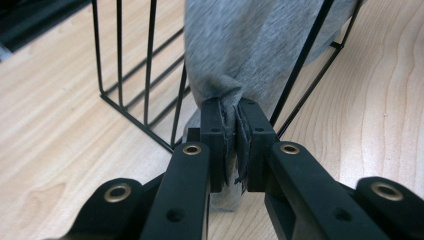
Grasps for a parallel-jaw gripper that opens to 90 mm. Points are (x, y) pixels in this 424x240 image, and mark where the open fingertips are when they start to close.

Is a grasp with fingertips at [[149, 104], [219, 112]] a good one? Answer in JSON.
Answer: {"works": false, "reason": "blocked"}

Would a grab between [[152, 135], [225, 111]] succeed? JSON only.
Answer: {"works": false, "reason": "slips"}

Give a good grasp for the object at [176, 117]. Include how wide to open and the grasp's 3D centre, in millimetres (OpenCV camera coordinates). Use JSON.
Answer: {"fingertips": [[172, 122], [192, 94]], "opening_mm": 30, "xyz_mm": [-23, -10, 173]}

